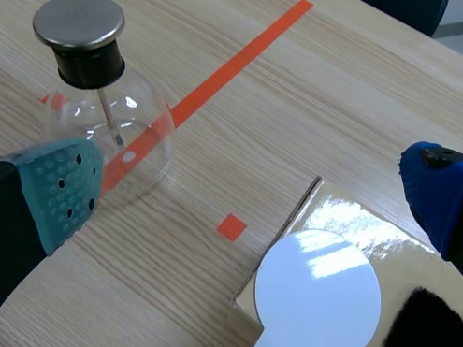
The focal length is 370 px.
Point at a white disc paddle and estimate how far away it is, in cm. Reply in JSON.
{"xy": [317, 296], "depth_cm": 19.7}
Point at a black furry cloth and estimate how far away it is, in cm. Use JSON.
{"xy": [440, 335], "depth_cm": 19.1}
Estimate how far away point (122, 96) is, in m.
0.251
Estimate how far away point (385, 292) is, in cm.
20.4
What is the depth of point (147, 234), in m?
0.303
